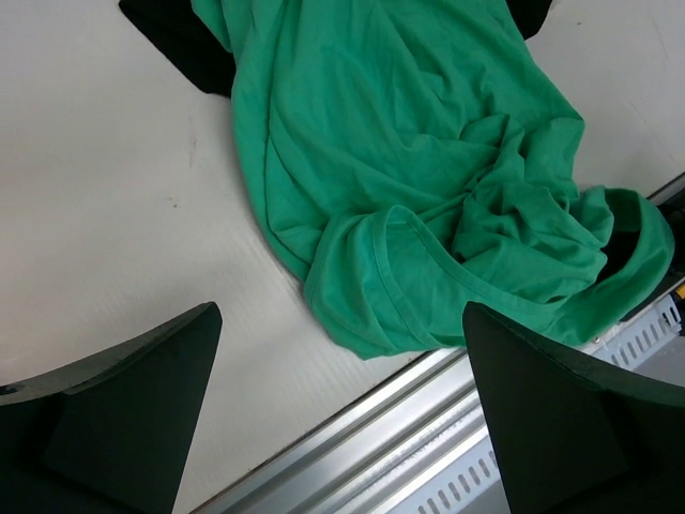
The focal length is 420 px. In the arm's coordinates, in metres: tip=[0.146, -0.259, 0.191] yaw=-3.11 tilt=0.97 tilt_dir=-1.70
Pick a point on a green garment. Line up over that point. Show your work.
Green garment: at (407, 161)
Going straight down, the gripper lands at: (292, 300)
Error right in the image ≈ 0.083 m
Error up in the image ≈ 0.105 m
Image right, in the arm's axes = (cos(yaw), sin(yaw)) = (cos(-3.11), sin(-3.11)) = (-1.000, -0.032)
Image up, in the arm's axes = (-sin(yaw), cos(yaw)) = (0.032, -1.000)
Move = error right × image right + error up × image up = 0.083 × (-1.000, -0.032) + 0.105 × (0.032, -1.000) = (-0.080, -0.108) m
Target = tip + move = (0.146, -0.259) + (-0.080, -0.108) = (0.066, -0.367) m
Distance to move = √((-0.080)² + (-0.108)²) = 0.134 m
Lined up before the move (within 0.02 m)? 0.134 ≥ 0.02, so no
